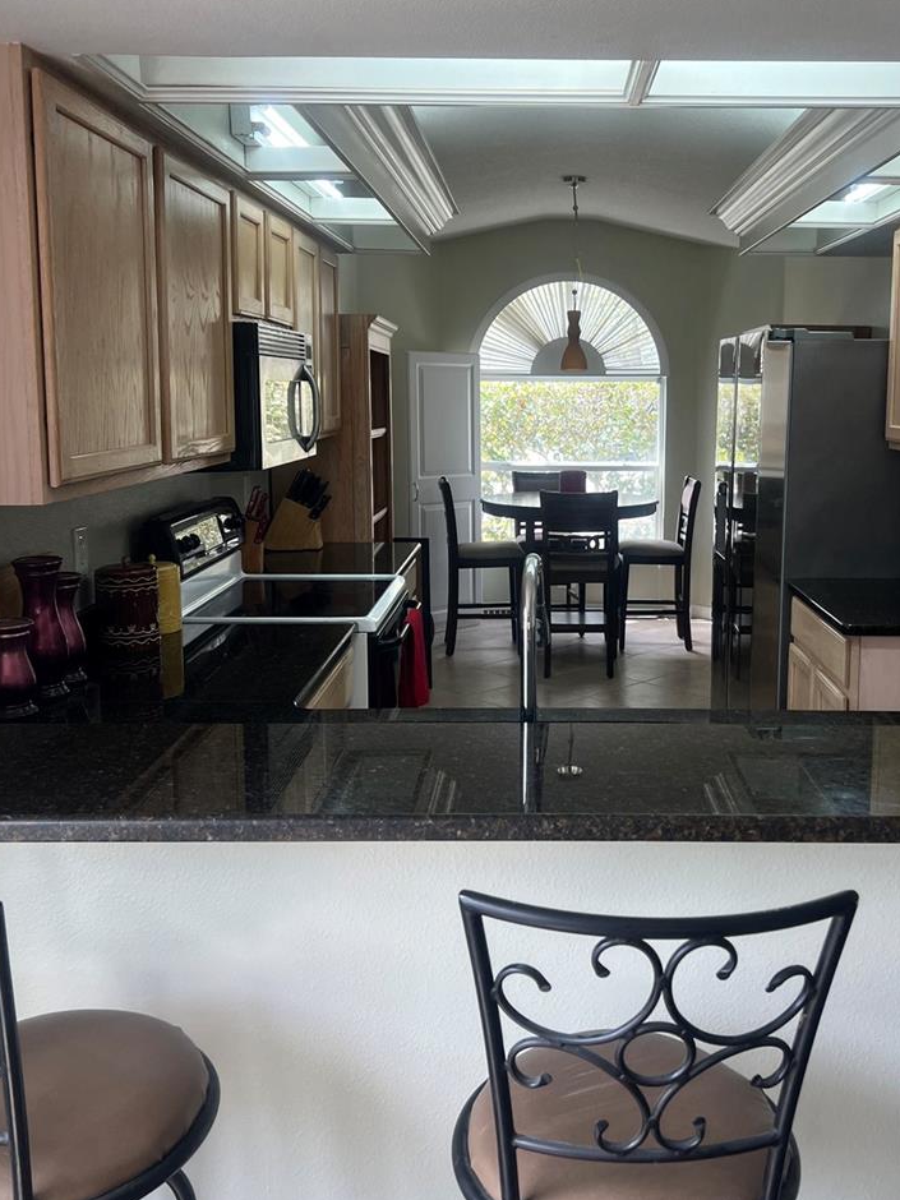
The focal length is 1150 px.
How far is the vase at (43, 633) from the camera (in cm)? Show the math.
Edges: (35, 555), (60, 690)
Actual size: about 29.7 cm
Apparent size = sqrt((60 - 35)^2 + (690 - 555)^2) = 137 px
Depth = focal length * actual size / apparent size = 1150 * 29.7 / 137 = 249.3 cm
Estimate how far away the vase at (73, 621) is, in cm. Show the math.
Edges: (67, 571), (76, 686)
Actual size: about 26.4 cm
Apparent size = sqrt((76 - 67)^2 + (686 - 571)^2) = 115 px
Depth = focal length * actual size / apparent size = 1150 * 26.4 / 115 = 264.0 cm
